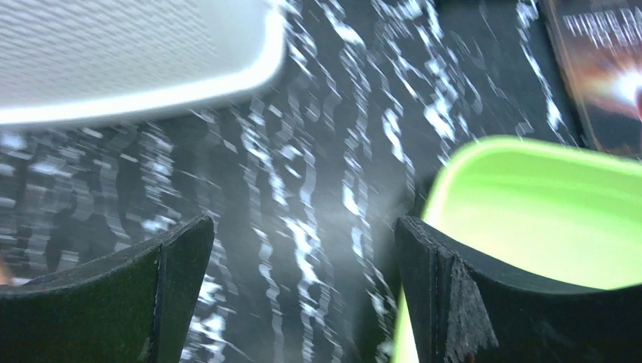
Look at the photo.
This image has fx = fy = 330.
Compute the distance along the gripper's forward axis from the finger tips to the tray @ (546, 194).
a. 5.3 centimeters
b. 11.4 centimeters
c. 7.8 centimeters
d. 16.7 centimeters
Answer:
b. 11.4 centimeters
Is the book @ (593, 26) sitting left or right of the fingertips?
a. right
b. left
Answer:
a. right
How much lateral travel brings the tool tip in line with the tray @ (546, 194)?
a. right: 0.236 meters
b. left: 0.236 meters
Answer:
a. right: 0.236 meters
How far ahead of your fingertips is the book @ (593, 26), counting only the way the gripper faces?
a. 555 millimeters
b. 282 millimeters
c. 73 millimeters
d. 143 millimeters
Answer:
b. 282 millimeters
